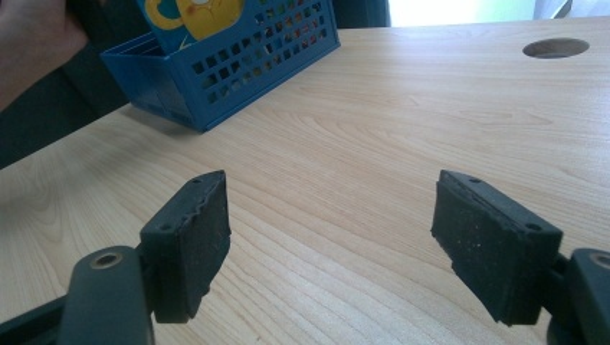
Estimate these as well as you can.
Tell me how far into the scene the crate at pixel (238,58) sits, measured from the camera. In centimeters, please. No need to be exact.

It's roughly 36 centimeters from the lens.

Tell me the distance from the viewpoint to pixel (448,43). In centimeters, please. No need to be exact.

About 38 centimeters from the camera.

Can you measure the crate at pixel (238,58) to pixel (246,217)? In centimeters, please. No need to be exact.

22 centimeters or so.

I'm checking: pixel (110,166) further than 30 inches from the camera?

nope

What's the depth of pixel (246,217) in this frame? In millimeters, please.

I'd estimate 225 millimeters.

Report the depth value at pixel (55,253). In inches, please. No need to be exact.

About 10 inches.

